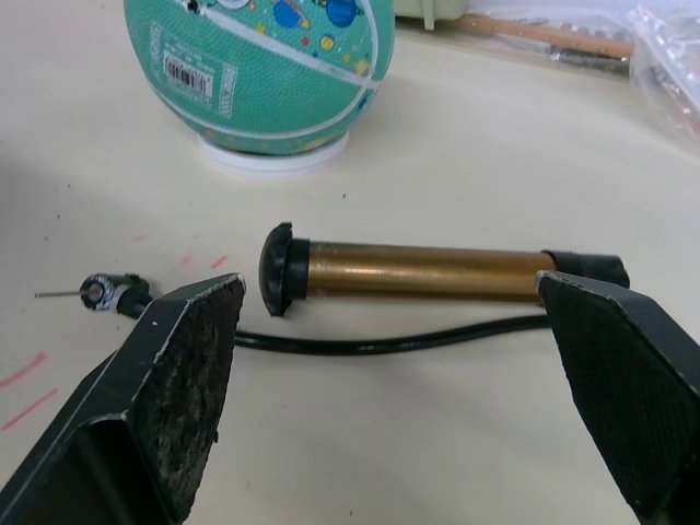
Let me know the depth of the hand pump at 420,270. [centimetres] 22.1 centimetres
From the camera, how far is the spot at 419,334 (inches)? 9.0 inches
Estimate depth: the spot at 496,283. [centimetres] 22.3 centimetres
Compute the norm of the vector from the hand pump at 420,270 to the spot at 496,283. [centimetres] 4.1 centimetres
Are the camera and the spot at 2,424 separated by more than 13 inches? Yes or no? no
